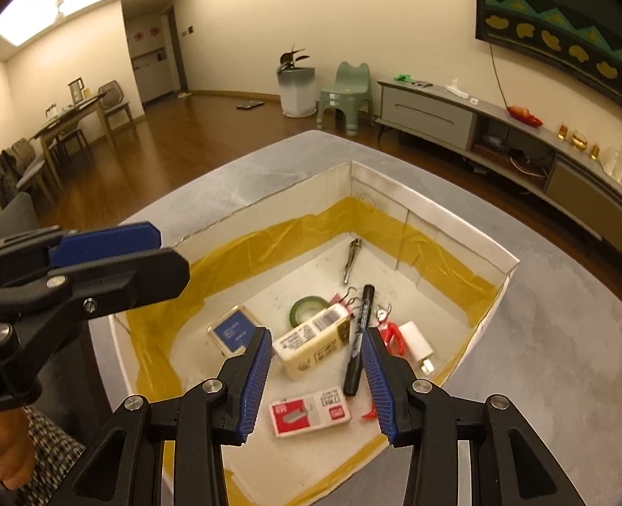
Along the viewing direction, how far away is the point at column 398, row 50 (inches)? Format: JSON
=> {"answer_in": 56.0}
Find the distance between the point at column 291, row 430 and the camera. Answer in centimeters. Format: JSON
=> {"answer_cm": 20.3}
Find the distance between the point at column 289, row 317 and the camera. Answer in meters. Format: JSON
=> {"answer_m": 0.308}
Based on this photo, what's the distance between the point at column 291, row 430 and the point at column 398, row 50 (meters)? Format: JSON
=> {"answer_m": 2.090}
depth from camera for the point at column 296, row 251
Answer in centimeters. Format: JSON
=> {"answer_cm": 34.1}
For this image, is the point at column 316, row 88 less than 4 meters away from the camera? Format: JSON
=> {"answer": true}
